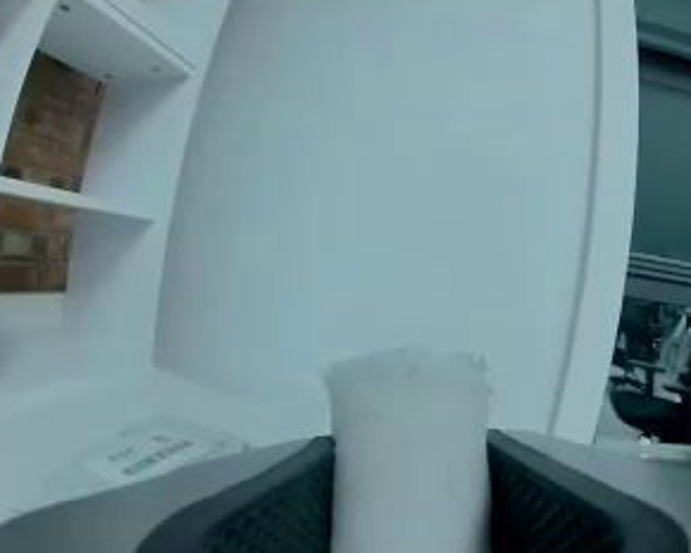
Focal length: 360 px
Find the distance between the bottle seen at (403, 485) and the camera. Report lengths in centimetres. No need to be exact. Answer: About 8 cm from the camera.
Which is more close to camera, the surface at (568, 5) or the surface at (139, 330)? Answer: It looks like the surface at (139, 330) is nearer.
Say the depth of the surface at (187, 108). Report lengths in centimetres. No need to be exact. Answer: I'd say 54 cm.
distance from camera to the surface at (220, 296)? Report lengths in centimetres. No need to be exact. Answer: Estimated at 87 cm.
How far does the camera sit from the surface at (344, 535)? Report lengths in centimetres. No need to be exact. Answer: Estimated at 8 cm.
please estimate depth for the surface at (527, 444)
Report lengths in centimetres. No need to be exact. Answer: 7 cm, roughly.
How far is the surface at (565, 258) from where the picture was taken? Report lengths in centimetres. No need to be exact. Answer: Approximately 67 cm.
